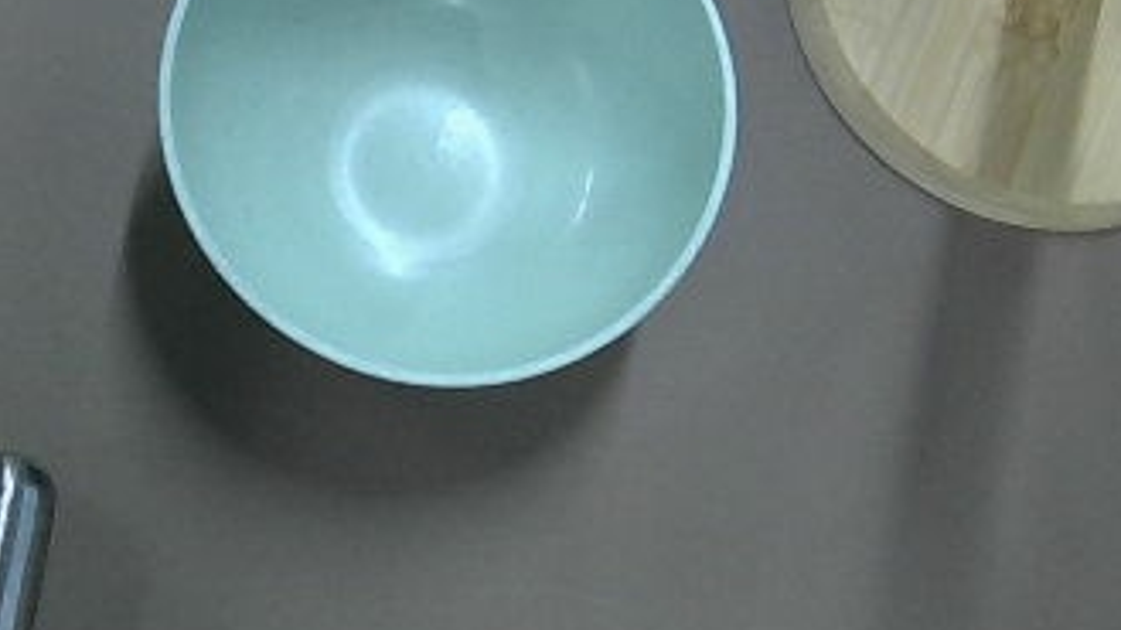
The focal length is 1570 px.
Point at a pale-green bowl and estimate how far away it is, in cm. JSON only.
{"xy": [454, 83], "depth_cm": 40.9}
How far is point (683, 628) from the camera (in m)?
0.404
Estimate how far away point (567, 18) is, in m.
0.396
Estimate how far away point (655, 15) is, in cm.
37.9
